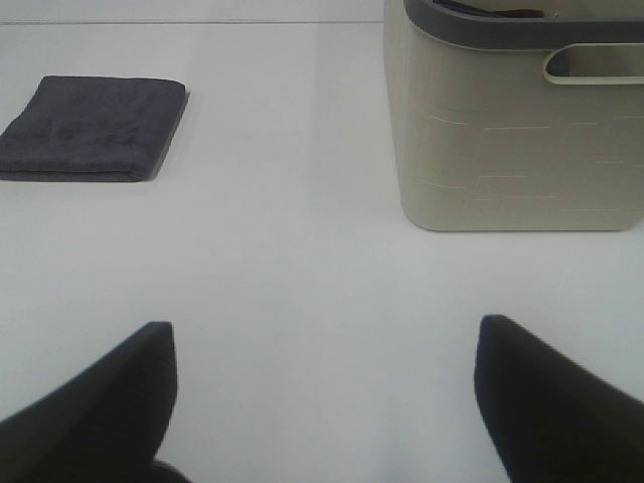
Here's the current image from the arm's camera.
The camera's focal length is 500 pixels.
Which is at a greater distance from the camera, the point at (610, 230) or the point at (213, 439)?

point at (610, 230)

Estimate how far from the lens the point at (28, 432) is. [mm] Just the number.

73

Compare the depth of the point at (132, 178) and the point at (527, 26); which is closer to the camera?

point at (527, 26)

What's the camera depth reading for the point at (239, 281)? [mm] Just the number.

416

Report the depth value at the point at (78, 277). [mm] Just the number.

421

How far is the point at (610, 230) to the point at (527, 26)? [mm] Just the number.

239

